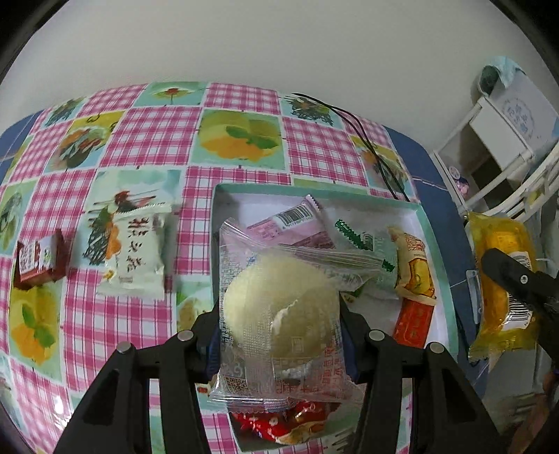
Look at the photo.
<question>Report the depth value at the white packet at pixel (134, 252). Reply in plain English.</question>
<answer>Somewhere near 14.8 centimetres.</answer>
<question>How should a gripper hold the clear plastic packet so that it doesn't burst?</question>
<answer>Grip it gently from both sides and avoid squeezing it hard.</answer>
<question>How far does pixel (319, 178) lie from the point of view of this shot? Reply in plain English.</question>
<answer>Somewhere near 26.2 centimetres.</answer>
<question>Which lies at the greater depth: pixel (99, 261) or the tray at pixel (424, 223)? Reply in plain English.</question>
<answer>Farther: the tray at pixel (424, 223)</answer>
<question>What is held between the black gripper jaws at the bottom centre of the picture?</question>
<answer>A clear plastic packet</answer>
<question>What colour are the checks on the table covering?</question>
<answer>The checks are pink and white.</answer>
